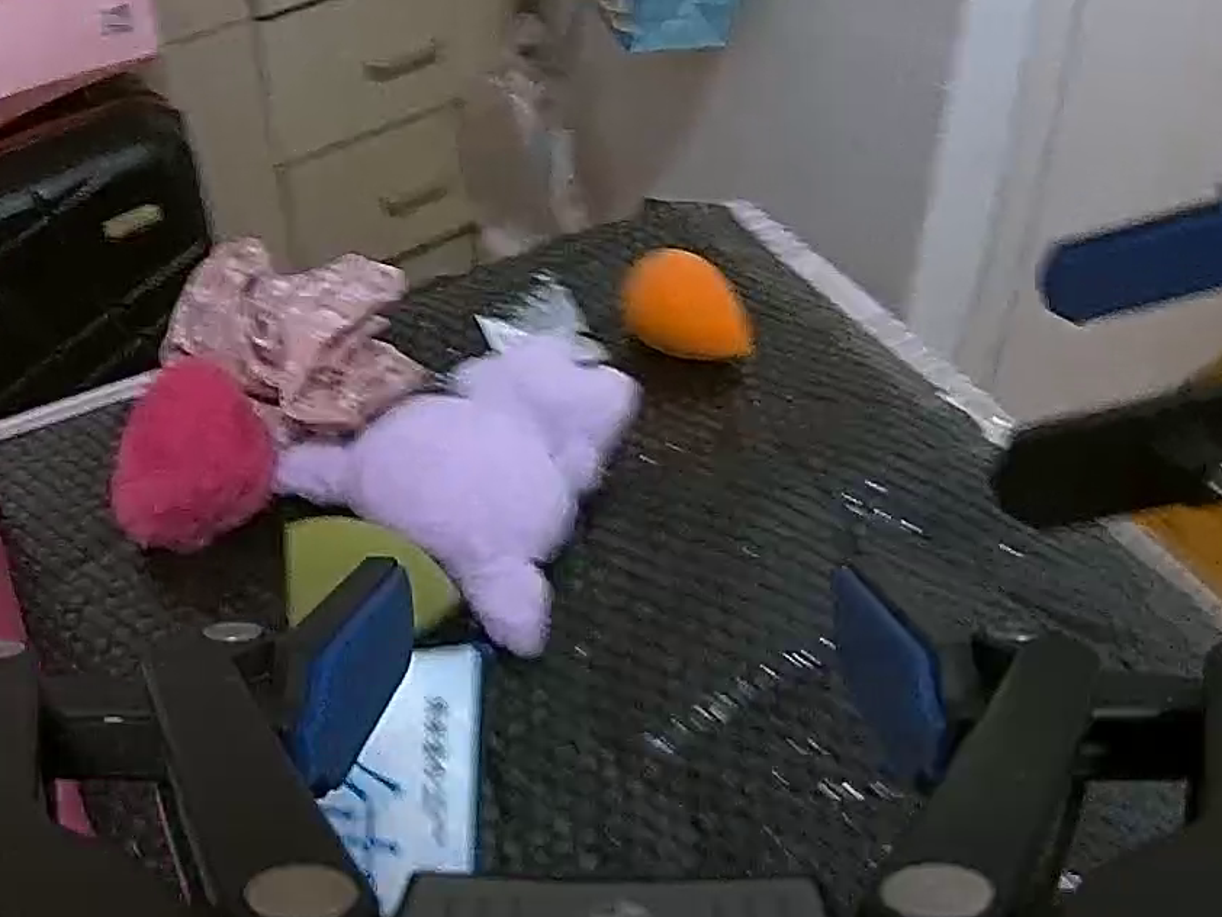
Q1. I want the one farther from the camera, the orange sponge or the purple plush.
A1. orange sponge

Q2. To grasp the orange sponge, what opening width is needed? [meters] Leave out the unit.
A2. 0.046

